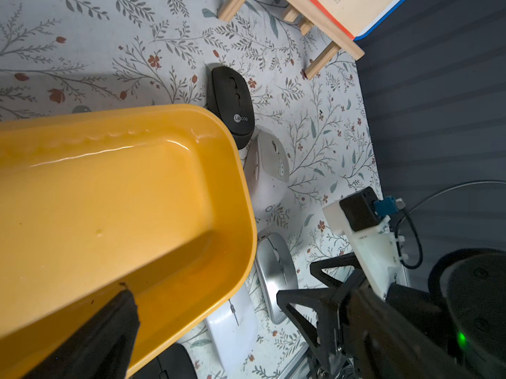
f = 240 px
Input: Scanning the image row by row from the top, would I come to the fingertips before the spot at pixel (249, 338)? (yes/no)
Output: Yes.
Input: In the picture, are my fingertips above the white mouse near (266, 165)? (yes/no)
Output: No.
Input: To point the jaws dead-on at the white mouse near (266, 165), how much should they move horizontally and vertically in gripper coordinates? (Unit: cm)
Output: To line the gripper up with the white mouse near (266, 165) in its own frame, it should move 3.1 cm to the right and 4.0 cm down.
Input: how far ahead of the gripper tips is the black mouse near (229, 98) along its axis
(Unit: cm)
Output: 21.9 cm.
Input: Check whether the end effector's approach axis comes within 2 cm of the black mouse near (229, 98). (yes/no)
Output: No
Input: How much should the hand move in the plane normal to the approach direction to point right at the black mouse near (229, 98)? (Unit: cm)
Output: In the tool frame, pointing the fingers straight at the black mouse near (229, 98) calls for a shift of 1.4 cm to the left and 2.9 cm up.
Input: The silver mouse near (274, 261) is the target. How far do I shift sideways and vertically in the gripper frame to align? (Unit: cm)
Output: The gripper should go 4.2 cm to the right and 15.0 cm down.
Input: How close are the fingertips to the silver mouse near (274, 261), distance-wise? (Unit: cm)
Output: About 22.0 cm from the silver mouse near (274, 261).
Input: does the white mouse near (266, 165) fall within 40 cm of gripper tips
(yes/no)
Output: Yes
